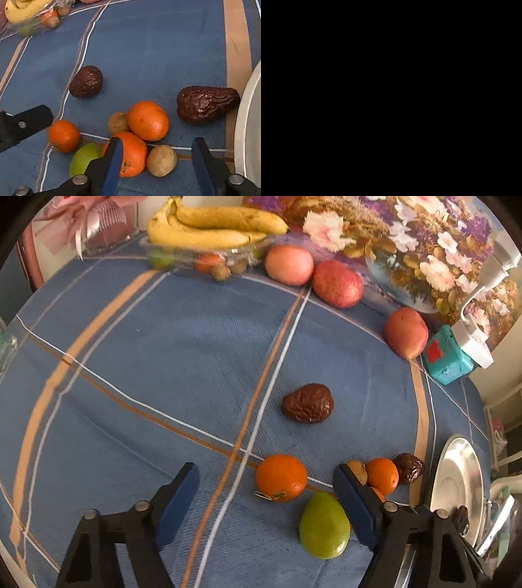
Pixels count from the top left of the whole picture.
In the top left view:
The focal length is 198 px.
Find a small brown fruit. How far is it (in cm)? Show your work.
Pixel: (162, 160)
Opposite edges: (146, 161), (177, 161)
Size in pixels = 177 - 146 = 31 px
Real size ≈ 2.5 cm
Distance = focal length × real size / size in pixels = 198 × 2.5 / 31 = 16.0 cm
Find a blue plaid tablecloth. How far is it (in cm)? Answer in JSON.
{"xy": [156, 51], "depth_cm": 22.3}
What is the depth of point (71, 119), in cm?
21.9
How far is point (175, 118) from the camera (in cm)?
18.2
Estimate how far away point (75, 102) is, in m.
0.23
